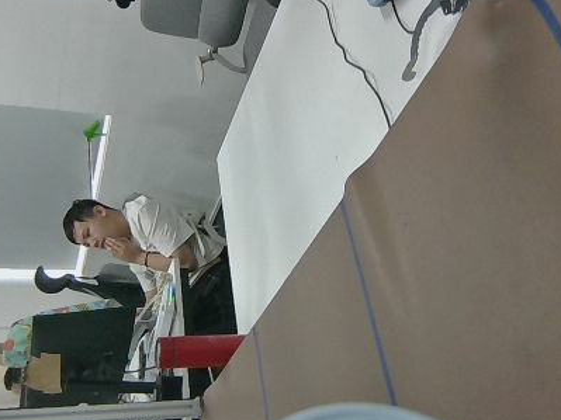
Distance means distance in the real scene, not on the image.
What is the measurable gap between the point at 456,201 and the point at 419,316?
0.135 metres

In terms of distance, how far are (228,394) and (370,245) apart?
0.639m

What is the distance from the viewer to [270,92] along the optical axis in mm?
1480

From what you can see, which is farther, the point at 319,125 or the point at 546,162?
the point at 319,125

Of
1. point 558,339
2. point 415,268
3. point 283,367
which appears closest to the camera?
point 558,339

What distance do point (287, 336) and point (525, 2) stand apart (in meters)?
0.648

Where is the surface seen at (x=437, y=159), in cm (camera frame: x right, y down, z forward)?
(16.4, -5.3, 67.1)

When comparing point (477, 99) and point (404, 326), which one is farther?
point (404, 326)

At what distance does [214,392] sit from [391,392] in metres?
0.727

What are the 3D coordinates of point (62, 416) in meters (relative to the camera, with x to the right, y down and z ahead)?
(-0.440, 0.416, 1.358)

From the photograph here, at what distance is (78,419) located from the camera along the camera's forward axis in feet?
4.474

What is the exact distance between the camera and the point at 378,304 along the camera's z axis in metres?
0.777

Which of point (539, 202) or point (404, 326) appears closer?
point (539, 202)

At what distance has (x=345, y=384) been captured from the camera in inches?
33.49

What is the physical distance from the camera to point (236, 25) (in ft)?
8.831

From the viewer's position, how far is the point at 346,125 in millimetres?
1109

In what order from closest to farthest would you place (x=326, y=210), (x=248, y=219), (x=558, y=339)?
(x=558, y=339), (x=326, y=210), (x=248, y=219)

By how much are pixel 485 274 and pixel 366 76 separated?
0.529 metres

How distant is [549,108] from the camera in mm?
525

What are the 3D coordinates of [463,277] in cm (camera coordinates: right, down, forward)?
(17.6, 6.5, 62.6)

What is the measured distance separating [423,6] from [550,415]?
584 millimetres

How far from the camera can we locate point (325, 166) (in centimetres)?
118.2

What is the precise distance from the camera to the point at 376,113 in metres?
1.010
